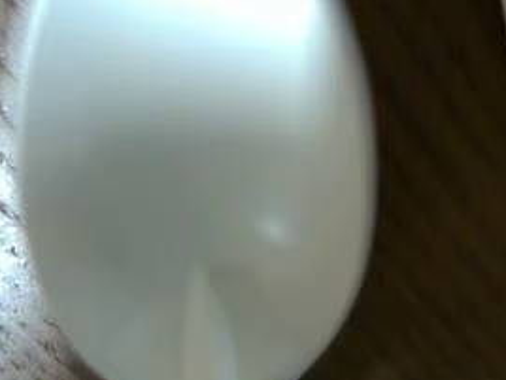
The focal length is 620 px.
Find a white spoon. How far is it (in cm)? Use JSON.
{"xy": [199, 161], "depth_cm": 7.2}
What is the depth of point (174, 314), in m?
0.080
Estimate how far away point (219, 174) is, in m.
0.072
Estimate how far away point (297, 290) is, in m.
0.078
